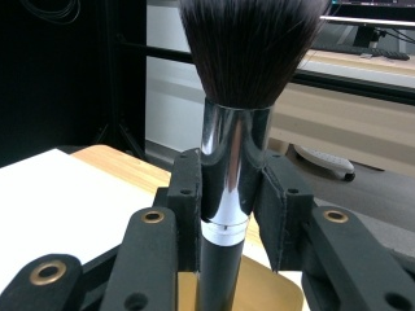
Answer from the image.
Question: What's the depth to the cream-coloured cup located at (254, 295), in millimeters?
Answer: Maybe 187 mm.

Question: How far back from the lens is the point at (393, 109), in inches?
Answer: Depth: 43.3 in.

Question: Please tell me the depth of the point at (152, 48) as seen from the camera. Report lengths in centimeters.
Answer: The depth is 125.4 cm.

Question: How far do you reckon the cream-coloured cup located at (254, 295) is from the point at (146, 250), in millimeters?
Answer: Close to 154 mm.

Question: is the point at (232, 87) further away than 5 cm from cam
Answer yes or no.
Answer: Yes

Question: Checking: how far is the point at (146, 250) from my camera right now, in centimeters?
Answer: I'd estimate 5.9 cm.

